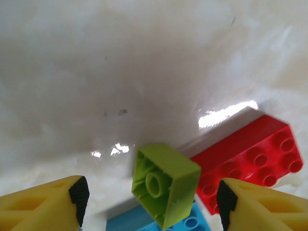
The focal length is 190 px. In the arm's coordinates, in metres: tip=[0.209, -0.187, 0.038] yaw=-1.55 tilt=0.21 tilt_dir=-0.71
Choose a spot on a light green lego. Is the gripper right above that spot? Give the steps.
Light green lego: pixel (166, 190)
Spot straight below the gripper: (150, 175)
Error right in the picture ≈ 0.007 m
Error up in the picture ≈ -0.003 m
Picture right, in the arm's axes = (cos(yaw), sin(yaw)) = (cos(-1.55), sin(-1.55)) = (0.021, -1.000)
Picture up, in the arm's axes = (-sin(yaw), cos(yaw)) = (1.000, 0.021)
Move = error right * picture right + error up * picture up = 0.007 * (0.021, -1.000) + (-0.003) * (1.000, 0.021) = (-0.003, -0.007) m
Target = tip + move = (0.209, -0.187) + (-0.003, -0.007) = (0.206, -0.194) m
Distance to move = sqrt((-0.003)^2 + (-0.007)^2) = 0.008 m
Lined up (within 0.02 m)? 0.008 < 0.02, so yes
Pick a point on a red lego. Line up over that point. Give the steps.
Red lego: pixel (250, 161)
Spot straight below the gripper: (150, 175)
Error right in the picture ≈ 0.054 m
Error up in the picture ≈ 0.007 m
Picture right, in the arm's axes = (cos(yaw), sin(yaw)) = (cos(-1.55), sin(-1.55)) = (0.021, -1.000)
Picture up, in the arm's axes = (-sin(yaw), cos(yaw)) = (1.000, 0.021)
Move = error right * picture right + error up * picture up = 0.054 * (0.021, -1.000) + 0.007 * (1.000, 0.021) = (0.008, -0.054) m
Target = tip + move = (0.209, -0.187) + (0.008, -0.054) = (0.217, -0.241) m
Distance to move = sqrt(0.008^2 + (-0.054)^2) = 0.055 m
Lined up before the move (within 0.02 m)? 0.055 >= 0.02, so no
